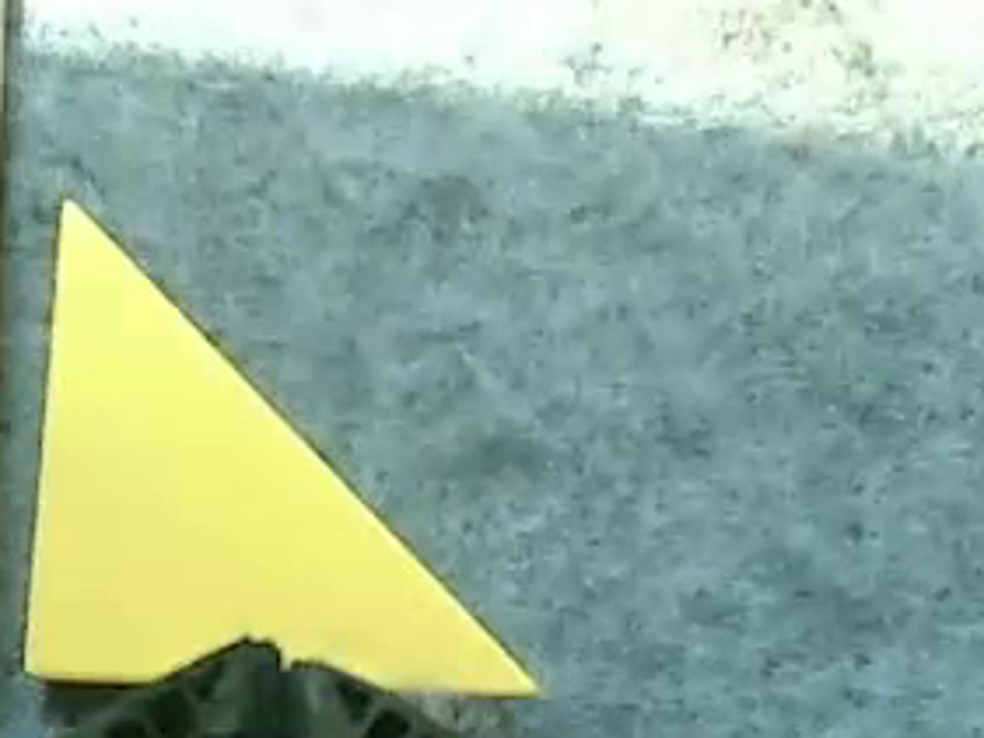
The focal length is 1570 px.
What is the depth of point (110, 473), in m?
0.212
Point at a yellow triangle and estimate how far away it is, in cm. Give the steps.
Location: (194, 522)
Edges: (58, 679), (306, 442)
Span in pixels = sqrt((306 - 58)**2 + (679 - 442)**2) = 343 px
Real span ~ 4.5 cm
Distance from the camera = focal length * real span / span in pixels = 1570 * 4.5 / 343 = 20.6 cm
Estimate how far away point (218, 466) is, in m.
0.212
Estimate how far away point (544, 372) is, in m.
0.224
